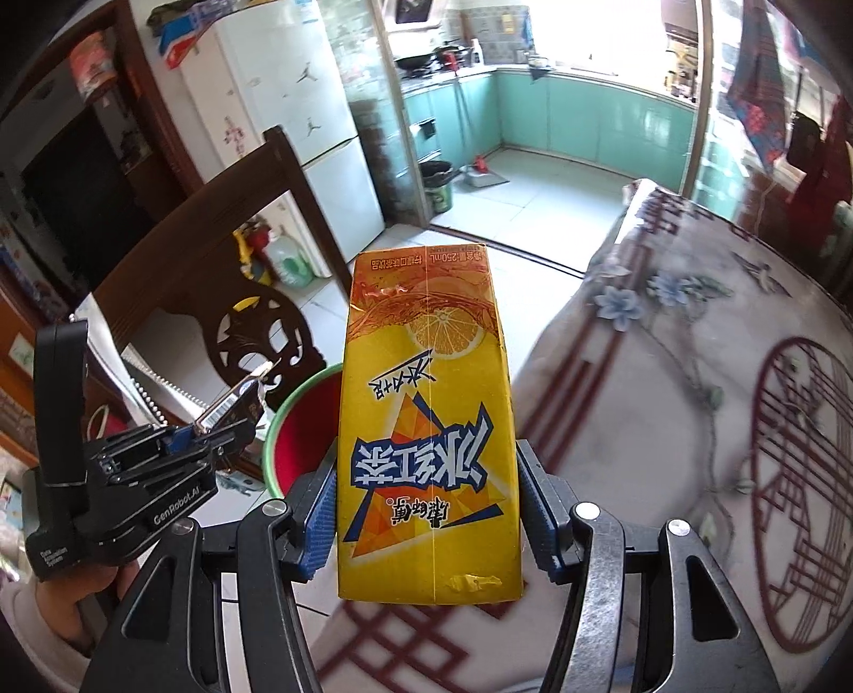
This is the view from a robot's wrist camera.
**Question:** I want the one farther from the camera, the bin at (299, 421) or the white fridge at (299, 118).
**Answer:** the white fridge

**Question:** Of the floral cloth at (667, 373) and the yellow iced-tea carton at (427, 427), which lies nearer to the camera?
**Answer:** the yellow iced-tea carton

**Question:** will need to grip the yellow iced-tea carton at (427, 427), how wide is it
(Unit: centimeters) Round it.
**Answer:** about 5 cm

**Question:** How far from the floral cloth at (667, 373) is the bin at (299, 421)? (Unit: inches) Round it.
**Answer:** about 18 in

